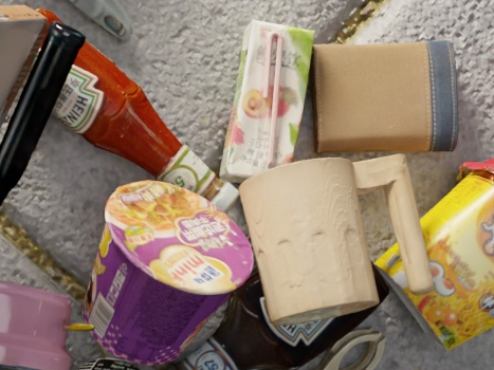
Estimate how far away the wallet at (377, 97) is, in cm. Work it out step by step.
Edge pixels: (314, 97), (457, 97)
Physical size: about 11.4 cm
Size in the image = 457 - 314 = 143 px
Focal length: about 970 px
Depth = focal length * physical size / size in the image = 970 * 11.4 / 143 = 77.3 cm
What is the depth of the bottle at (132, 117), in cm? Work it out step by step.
Edge pixels: (70, 70), (227, 210)
Physical size: about 15.8 cm
Size in the image = sqrt((227 - 70)^2 + (210 - 70)^2) = 210 px
Depth = focal length * physical size / size in the image = 970 * 15.8 / 210 = 73.0 cm
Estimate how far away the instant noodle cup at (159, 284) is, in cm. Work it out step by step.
Edge pixels: (159, 180), (159, 365)
Physical size: about 13.4 cm
Size in the image = 365 - 180 = 185 px
Depth = focal length * physical size / size in the image = 970 * 13.4 / 185 = 70.3 cm
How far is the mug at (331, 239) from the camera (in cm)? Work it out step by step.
Edge pixels: (253, 252), (419, 217)
Physical size: about 12.2 cm
Size in the image = sqrt((419 - 253)^2 + (252 - 217)^2) = 170 px
Depth = focal length * physical size / size in the image = 970 * 12.2 / 170 = 69.6 cm
